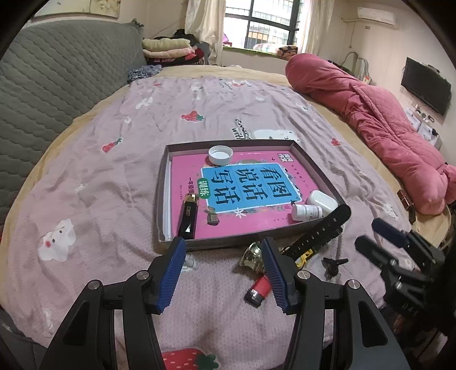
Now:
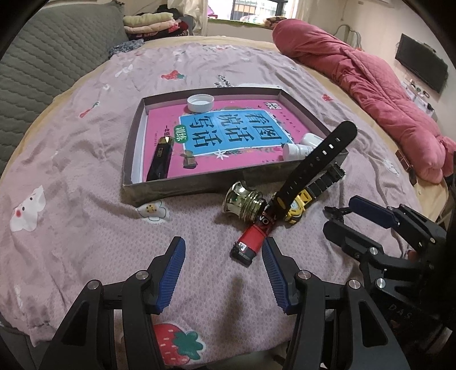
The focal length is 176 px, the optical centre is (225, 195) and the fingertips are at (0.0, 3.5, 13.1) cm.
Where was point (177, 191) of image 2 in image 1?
[203, 247]
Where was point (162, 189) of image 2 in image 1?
[191, 245]
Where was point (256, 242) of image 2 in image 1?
[265, 289]
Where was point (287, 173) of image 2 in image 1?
[294, 231]
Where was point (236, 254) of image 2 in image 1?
[249, 299]
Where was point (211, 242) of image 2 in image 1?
[229, 288]
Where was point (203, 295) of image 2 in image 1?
[222, 328]
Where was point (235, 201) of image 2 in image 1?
[251, 258]
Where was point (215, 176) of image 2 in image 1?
[235, 238]
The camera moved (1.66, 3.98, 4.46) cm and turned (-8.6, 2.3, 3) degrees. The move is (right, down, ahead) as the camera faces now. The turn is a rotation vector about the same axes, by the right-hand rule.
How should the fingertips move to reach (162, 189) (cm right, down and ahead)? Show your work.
In image 1: (191, 245)
Lens distortion: too large to triangulate
Depth ~ 17.2 cm
Right of the camera ~ -6.4 cm
Down from the camera ~ -0.6 cm
From the fingertips = (right, down, depth) - fingertips = (-6.4, -0.6, 17.2) - (0.0, 3.5, 13.1) = (-6.4, -4.1, 4.1) cm
Between the fingers? no
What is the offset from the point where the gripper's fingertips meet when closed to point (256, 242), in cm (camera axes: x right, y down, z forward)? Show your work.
In image 1: (265, 289)
Lens distortion: too large to triangulate
Depth ~ 16.8 cm
Right of the camera ~ 3.1 cm
Down from the camera ~ 4.7 cm
From the fingertips = (right, down, depth) - fingertips = (3.1, 4.7, 16.8) - (0.0, 3.5, 13.1) = (3.1, 1.2, 3.7) cm
Between the fingers? no
